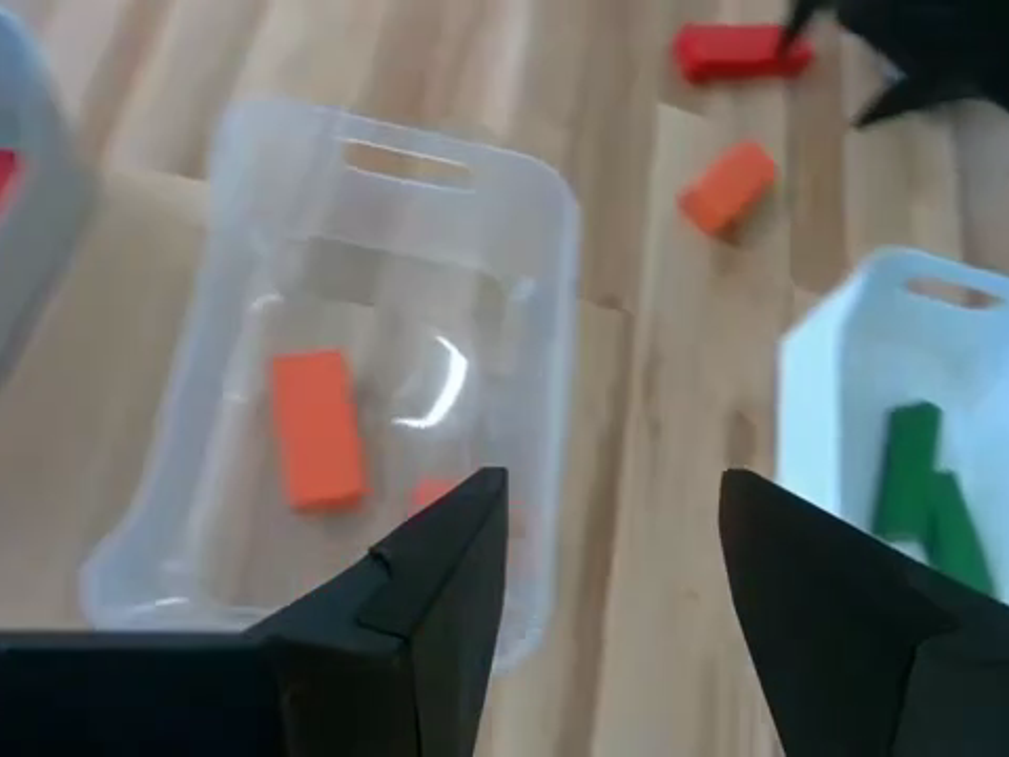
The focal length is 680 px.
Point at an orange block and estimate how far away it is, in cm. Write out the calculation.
Location: (310, 375)
Endpoints: (306, 354), (329, 507)
Span in pixels = √((329 − 306)² + (507 − 354)²) = 155 px
True span ≈ 6.3 cm
Depth = focal length × true span / span in pixels = 680 × 6.3 / 155 = 27.6 cm
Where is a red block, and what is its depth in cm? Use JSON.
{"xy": [719, 51], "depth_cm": 41.8}
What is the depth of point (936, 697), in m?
0.06
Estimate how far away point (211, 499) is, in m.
0.28
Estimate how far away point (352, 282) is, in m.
0.32
